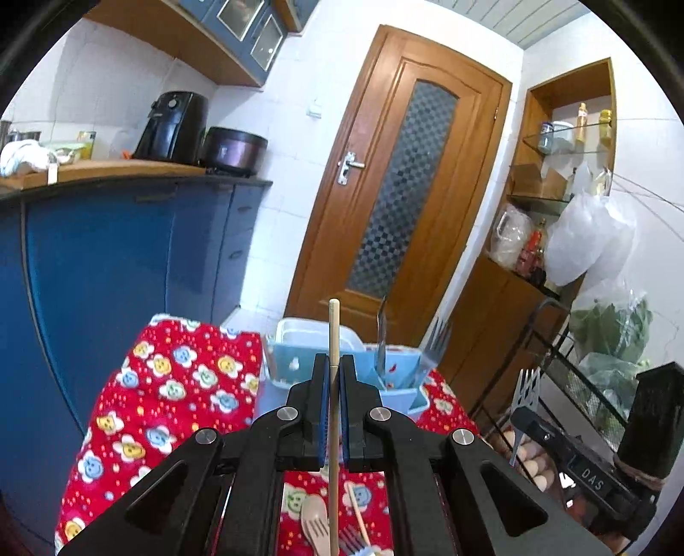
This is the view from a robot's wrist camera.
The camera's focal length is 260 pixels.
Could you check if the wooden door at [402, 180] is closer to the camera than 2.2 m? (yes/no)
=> Yes.
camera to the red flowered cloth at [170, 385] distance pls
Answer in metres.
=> 0.294 m.
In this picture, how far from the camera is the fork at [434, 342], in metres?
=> 0.290 m.
